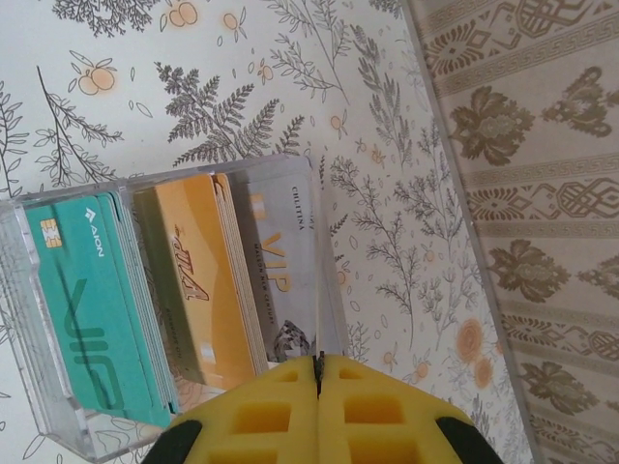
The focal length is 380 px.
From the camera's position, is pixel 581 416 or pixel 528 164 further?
pixel 581 416

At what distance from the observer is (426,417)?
0.208 feet

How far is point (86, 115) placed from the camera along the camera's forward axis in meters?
0.176

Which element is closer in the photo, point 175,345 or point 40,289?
point 40,289

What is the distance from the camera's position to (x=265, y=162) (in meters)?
0.160

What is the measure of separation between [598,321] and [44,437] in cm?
40.0

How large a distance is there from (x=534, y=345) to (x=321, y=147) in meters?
0.316

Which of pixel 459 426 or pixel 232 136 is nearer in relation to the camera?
pixel 459 426

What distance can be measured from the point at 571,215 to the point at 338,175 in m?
0.197

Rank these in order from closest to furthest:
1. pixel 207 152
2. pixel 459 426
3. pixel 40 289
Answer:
pixel 459 426 < pixel 40 289 < pixel 207 152

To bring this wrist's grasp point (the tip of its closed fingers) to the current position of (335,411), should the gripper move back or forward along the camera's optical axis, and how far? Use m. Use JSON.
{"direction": "back", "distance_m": 0.027}

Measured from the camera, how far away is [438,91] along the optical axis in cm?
33.9

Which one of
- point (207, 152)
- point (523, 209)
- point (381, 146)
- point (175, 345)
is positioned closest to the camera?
point (175, 345)

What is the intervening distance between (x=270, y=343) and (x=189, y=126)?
122 millimetres

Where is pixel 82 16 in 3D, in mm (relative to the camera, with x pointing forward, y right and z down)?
(175, -108, -101)

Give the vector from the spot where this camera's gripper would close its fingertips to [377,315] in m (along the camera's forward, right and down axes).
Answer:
(0.187, 0.047, 0.027)

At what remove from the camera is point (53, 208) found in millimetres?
141

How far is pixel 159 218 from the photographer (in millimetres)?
160

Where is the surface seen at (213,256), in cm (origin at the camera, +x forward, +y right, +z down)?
(14.9, -3.9, 1.0)

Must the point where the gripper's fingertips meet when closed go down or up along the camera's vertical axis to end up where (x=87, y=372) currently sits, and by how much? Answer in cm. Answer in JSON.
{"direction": "down", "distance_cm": 2.1}

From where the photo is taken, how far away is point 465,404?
34.2cm

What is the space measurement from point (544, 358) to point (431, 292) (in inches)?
6.94

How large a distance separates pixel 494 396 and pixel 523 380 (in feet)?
0.261

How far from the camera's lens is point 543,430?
433mm

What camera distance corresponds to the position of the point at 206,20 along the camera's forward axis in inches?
8.17

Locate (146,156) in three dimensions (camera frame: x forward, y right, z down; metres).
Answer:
(0.191, -0.084, -0.038)

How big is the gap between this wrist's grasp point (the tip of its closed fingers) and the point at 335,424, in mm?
31
